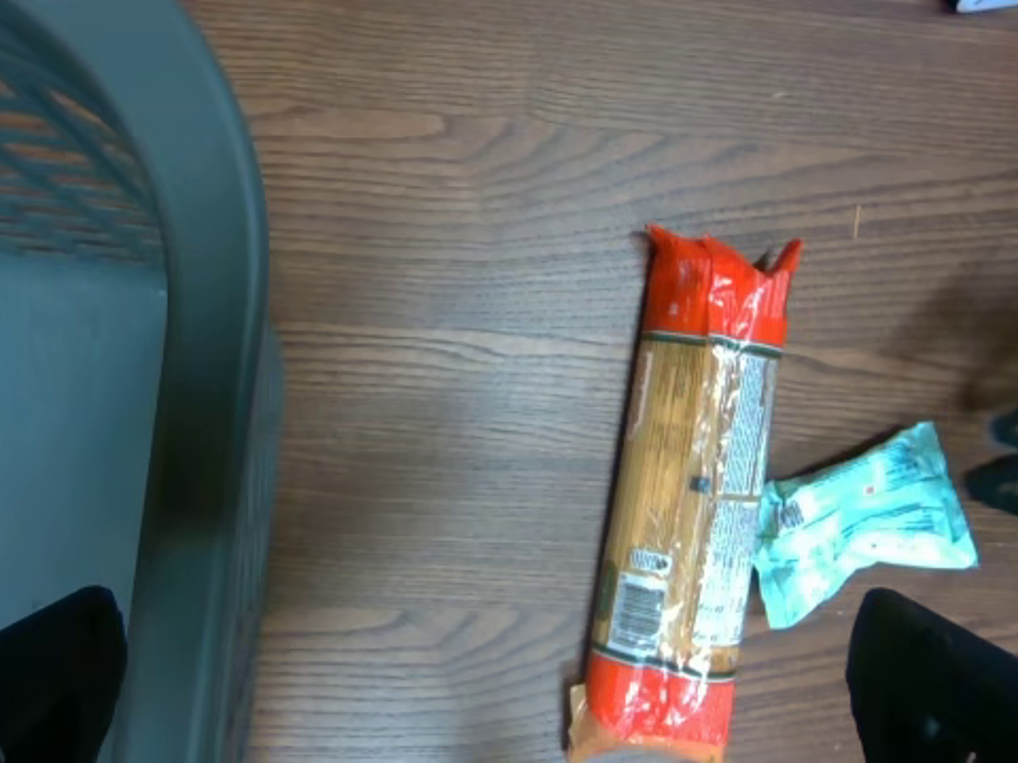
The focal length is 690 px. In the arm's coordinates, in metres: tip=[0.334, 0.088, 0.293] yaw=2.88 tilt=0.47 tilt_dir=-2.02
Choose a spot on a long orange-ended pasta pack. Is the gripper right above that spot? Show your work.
Long orange-ended pasta pack: at (654, 696)
Where the gripper would land: (423, 443)
Offset right in the image ≈ 0.126 m
Offset up in the image ≈ -0.136 m
Image right, in the arm's axes = (cos(yaw), sin(yaw)) = (cos(2.88), sin(2.88)) = (-0.966, 0.259)
Image up, in the arm's axes = (-sin(yaw), cos(yaw)) = (-0.259, -0.966)
Move = offset right × image right + offset up × image up = 0.126 × (-0.966, 0.259) + (-0.136) × (-0.259, -0.966) = (-0.086, 0.164) m
Target = tip + move = (0.334, 0.088) + (-0.086, 0.164) = (0.248, 0.252) m
Length of the move = √((-0.086)² + 0.164²) = 0.185 m
Lined up (within 0.02 m)? 0.185 ≥ 0.02, so no
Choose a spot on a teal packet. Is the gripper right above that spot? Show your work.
Teal packet: at (870, 511)
Where the gripper would land: (423, 443)
Offset right in the image ≈ 0.252 m
Offset up in the image ≈ -0.035 m
Image right, in the arm's axes = (cos(yaw), sin(yaw)) = (cos(2.88), sin(2.88)) = (-0.966, 0.259)
Image up, in the arm's axes = (-sin(yaw), cos(yaw)) = (-0.259, -0.966)
Move = offset right × image right + offset up × image up = 0.252 × (-0.966, 0.259) + (-0.035) × (-0.259, -0.966) = (-0.234, 0.099) m
Target = tip + move = (0.334, 0.088) + (-0.234, 0.099) = (0.100, 0.187) m
Length of the move = √((-0.234)² + 0.099²) = 0.254 m
Lined up (within 0.02 m)? 0.254 ≥ 0.02, so no
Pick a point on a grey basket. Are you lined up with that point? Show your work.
Grey basket: at (121, 253)
Where the gripper would land: (423, 443)
Offset right in the image ≈ -0.153 m
Offset up in the image ≈ 0.098 m
Image right, in the arm's axes = (cos(yaw), sin(yaw)) = (cos(2.88), sin(2.88)) = (-0.966, 0.259)
Image up, in the arm's axes = (-sin(yaw), cos(yaw)) = (-0.259, -0.966)
Move = offset right × image right + offset up × image up = -0.153 × (-0.966, 0.259) + 0.098 × (-0.259, -0.966) = (0.122, -0.134) m
Target = tip + move = (0.334, 0.088) + (0.122, -0.134) = (0.456, -0.046) m
Length of the move = √(0.122² + (-0.134)²) = 0.181 m
Lined up (within 0.02 m)? 0.181 ≥ 0.02, so no
